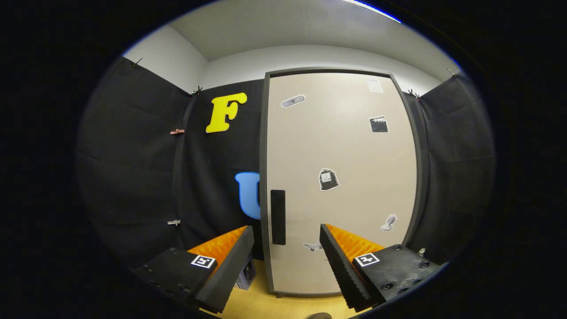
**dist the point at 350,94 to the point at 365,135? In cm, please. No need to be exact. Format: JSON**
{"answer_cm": 12}

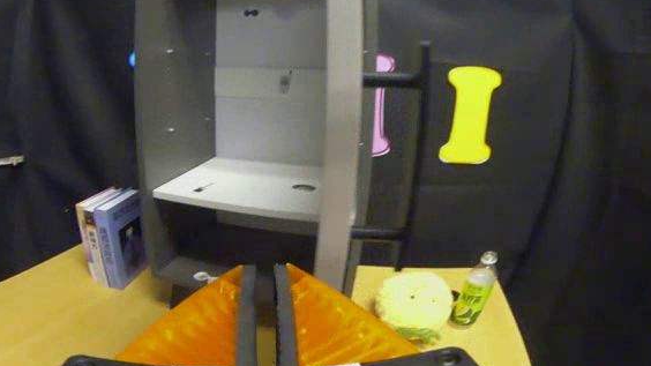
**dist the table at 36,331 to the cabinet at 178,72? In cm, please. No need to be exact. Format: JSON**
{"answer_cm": 64}

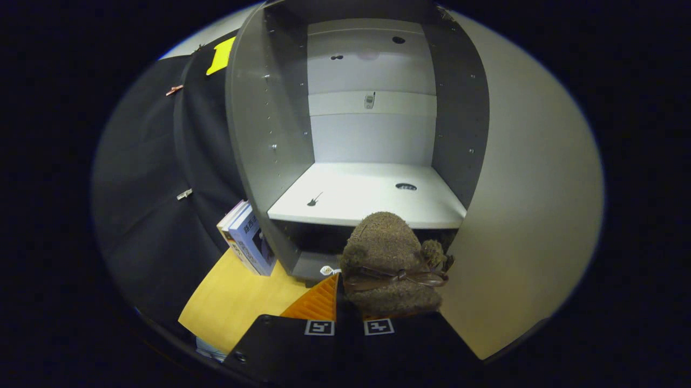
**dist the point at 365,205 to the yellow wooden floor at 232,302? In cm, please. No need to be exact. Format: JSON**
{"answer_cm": 50}

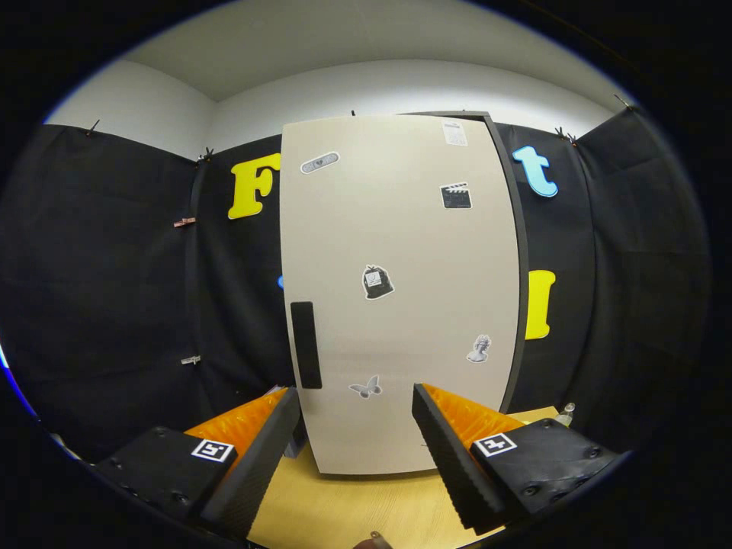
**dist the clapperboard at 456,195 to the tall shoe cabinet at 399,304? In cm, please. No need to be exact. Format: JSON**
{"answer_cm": 19}

